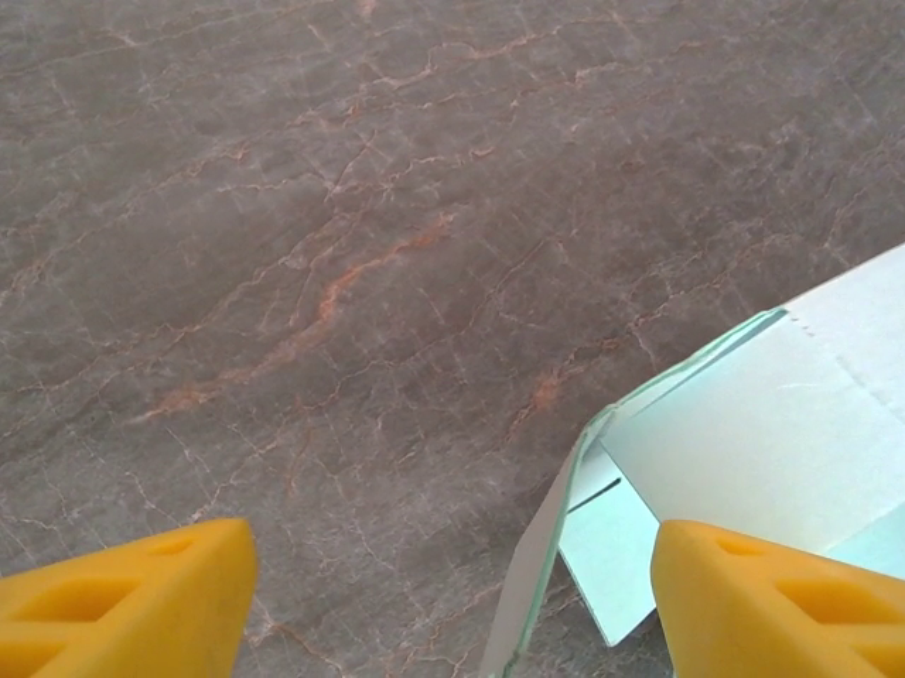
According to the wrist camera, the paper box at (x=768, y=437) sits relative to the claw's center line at 10 mm up.
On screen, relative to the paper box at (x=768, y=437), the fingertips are lower.
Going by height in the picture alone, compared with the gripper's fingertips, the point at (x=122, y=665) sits lower.
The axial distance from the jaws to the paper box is 18 mm.
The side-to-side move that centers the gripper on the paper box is 60 mm right.
